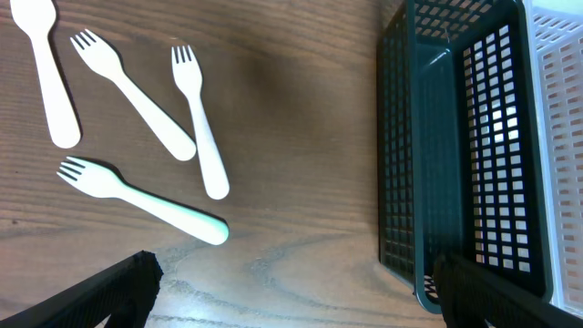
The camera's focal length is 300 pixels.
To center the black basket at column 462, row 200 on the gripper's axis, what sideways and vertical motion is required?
0.189 meters right and 0.109 meters down

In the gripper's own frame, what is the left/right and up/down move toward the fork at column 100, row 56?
0.180 meters left and 0.043 meters up

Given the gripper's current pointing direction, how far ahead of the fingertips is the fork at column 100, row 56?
approximately 0.219 meters

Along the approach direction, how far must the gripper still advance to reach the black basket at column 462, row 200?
approximately 0.208 meters

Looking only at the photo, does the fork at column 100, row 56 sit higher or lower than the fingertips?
higher

